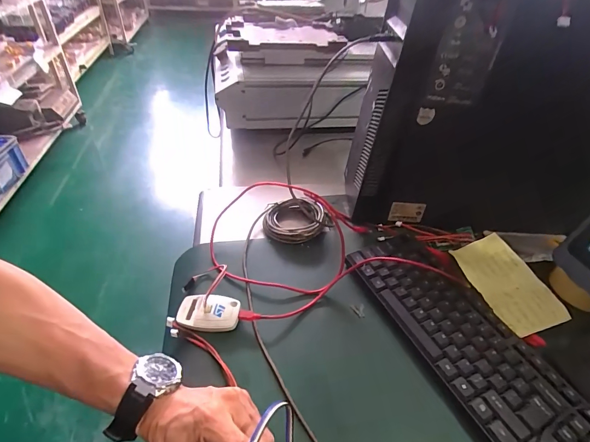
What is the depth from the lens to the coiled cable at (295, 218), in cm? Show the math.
Edges: (262, 221), (327, 221)
Real size parallel to the image plane: about 10.9 cm
Size in pixels = 327 - 262 = 65 px
Focal length: about 340 px
Distance from the camera = focal length * real size / size in pixels = 340 * 10.9 / 65 = 57.0 cm
